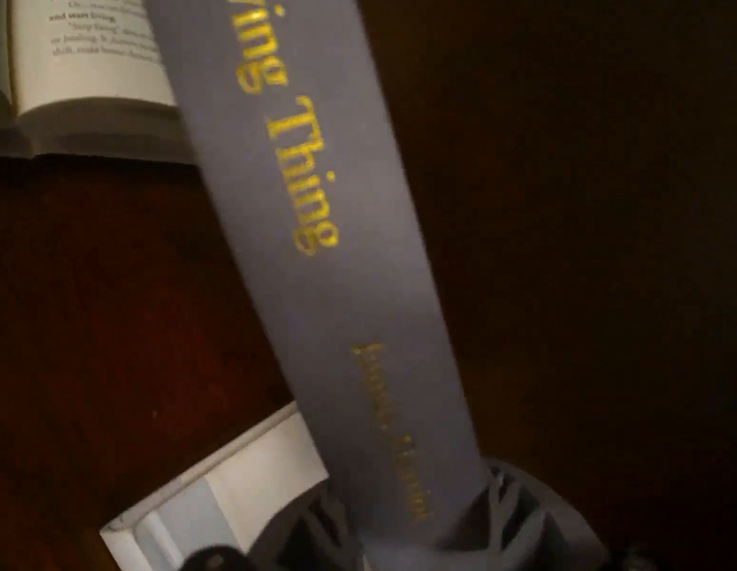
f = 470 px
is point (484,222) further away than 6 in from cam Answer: yes
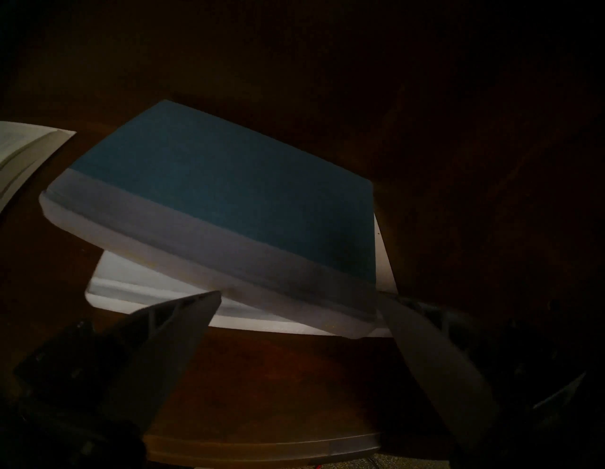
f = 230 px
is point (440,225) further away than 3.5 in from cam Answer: yes
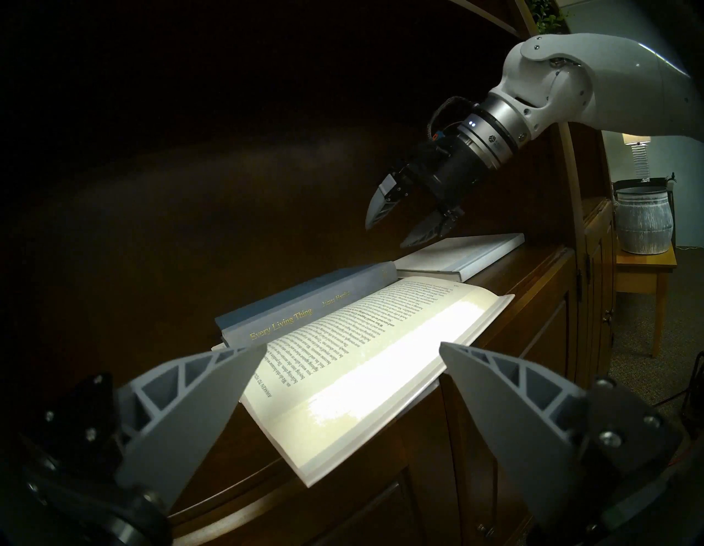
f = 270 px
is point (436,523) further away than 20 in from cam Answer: no
